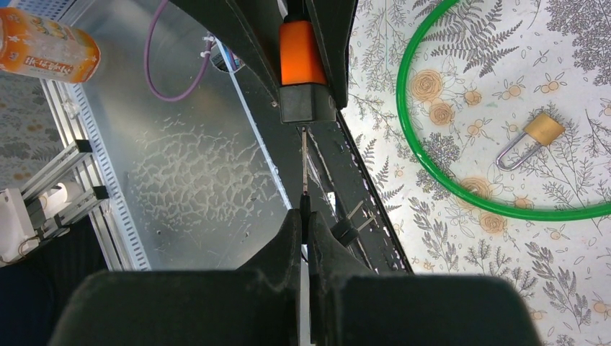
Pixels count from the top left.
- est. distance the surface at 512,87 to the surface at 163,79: 54.3 centimetres.
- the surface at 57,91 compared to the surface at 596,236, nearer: The surface at 596,236.
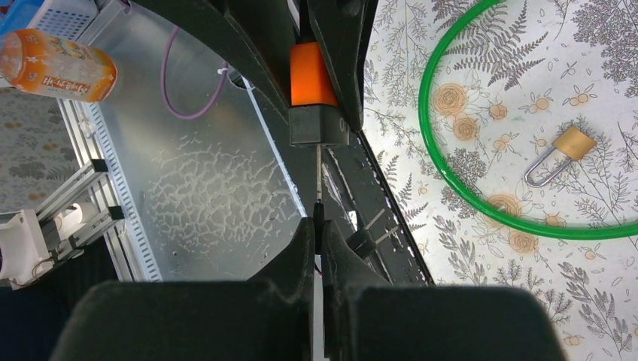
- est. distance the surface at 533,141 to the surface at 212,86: 47.3 centimetres.
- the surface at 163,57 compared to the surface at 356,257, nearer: The surface at 356,257.
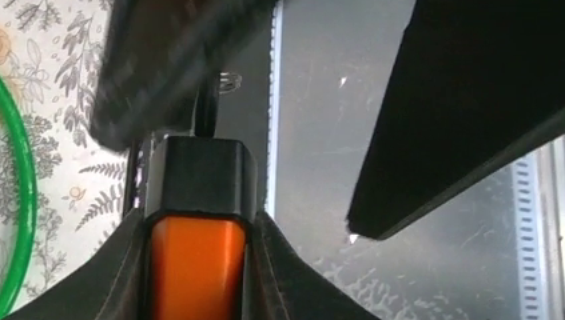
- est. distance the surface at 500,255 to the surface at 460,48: 55.9 centimetres.
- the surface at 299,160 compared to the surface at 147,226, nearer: The surface at 147,226.
